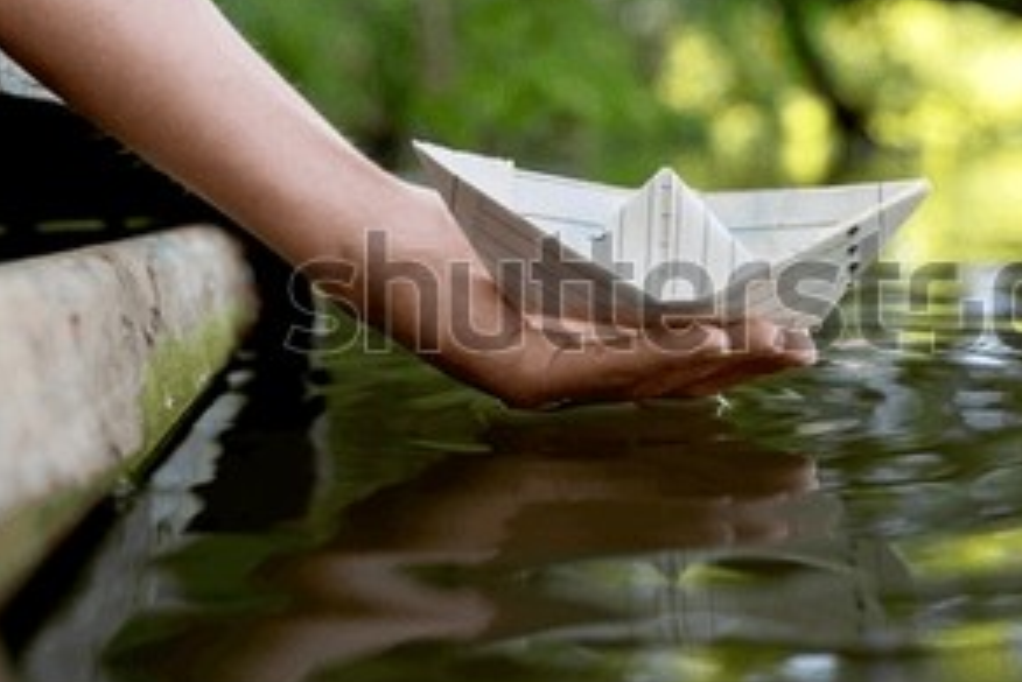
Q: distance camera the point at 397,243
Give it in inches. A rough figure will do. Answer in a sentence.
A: Measured from the camera, the point at 397,243 is 42 inches away.
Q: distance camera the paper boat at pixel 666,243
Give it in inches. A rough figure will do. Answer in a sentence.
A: Measured from the camera, the paper boat at pixel 666,243 is 43 inches away.
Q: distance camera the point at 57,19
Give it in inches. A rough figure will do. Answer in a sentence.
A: Measured from the camera, the point at 57,19 is 40 inches away.
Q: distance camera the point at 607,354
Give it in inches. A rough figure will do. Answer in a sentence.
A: Measured from the camera, the point at 607,354 is 43 inches away.
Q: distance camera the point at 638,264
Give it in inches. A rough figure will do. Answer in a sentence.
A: Measured from the camera, the point at 638,264 is 43 inches away.
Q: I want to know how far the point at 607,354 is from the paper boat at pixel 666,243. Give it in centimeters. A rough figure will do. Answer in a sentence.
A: A straight line from the point at 607,354 to the paper boat at pixel 666,243 would be 5 centimeters long.
